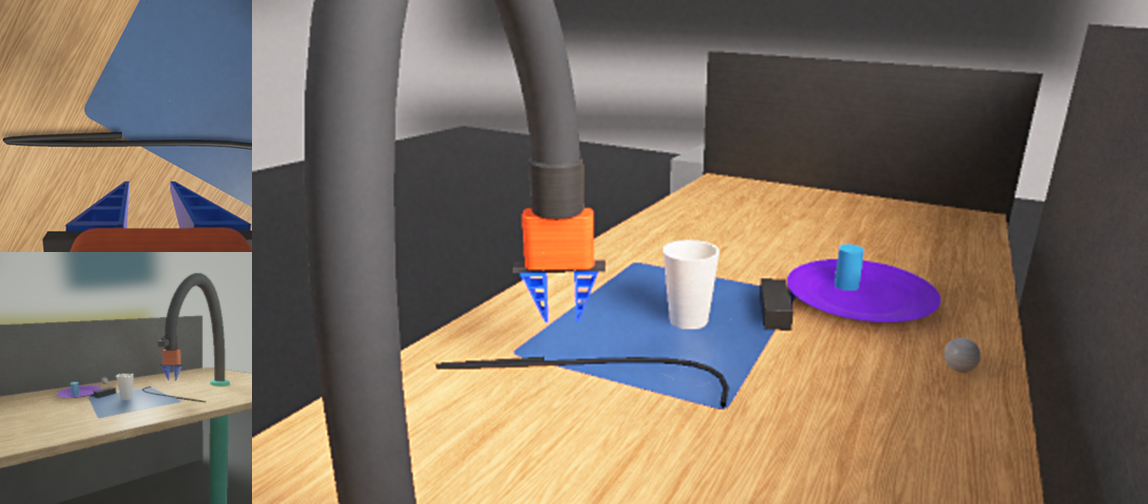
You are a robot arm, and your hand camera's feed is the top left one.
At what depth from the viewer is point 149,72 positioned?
0.21 metres

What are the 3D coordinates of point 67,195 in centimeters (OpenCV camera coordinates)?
(-6.6, 8.0, 24.1)

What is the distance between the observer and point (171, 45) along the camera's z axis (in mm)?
207

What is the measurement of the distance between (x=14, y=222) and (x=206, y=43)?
11.47 inches

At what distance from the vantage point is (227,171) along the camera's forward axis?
22.4 centimetres

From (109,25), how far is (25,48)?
0.290 ft

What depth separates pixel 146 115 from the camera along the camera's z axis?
0.22 metres

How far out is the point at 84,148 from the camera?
0.23 m

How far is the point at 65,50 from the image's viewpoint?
21.5cm

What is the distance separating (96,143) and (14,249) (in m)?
0.17

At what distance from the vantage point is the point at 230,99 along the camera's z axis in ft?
0.69

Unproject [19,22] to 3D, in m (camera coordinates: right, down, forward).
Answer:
(-0.106, -0.103, 0.214)

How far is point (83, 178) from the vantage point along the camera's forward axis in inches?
9.31

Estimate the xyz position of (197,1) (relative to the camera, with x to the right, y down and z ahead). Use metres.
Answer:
(0.071, -0.122, 0.199)

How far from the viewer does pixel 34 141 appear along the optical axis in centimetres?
22.6

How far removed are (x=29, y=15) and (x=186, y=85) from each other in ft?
0.56
